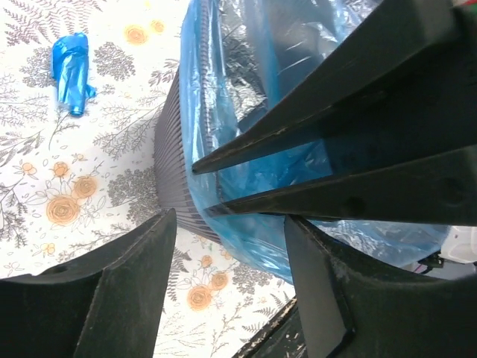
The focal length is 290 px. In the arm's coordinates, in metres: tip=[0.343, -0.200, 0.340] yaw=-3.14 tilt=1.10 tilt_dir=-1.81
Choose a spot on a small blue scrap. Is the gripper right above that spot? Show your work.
Small blue scrap: at (70, 61)
Going straight down, the gripper lands at: (229, 217)
Gap right in the image ~ -0.111 m
Gap up in the image ~ 0.217 m
Image right, in the arm's axes = (cos(yaw), sin(yaw)) = (cos(-3.14), sin(-3.14)) = (-1.000, -0.002)
Image up, in the arm's axes = (-sin(yaw), cos(yaw)) = (0.002, -1.000)
Move = gap right * image right + gap up * image up = -0.111 * (-1.000, -0.002) + 0.217 * (0.002, -1.000) = (0.111, -0.217) m
New position = tip + move = (0.343, -0.200) + (0.111, -0.217) = (0.454, -0.417) m
Length of the move = sqrt(0.111**2 + (-0.217)**2) = 0.244 m
Lined up (within 0.02 m)? 0.244 >= 0.02, so no
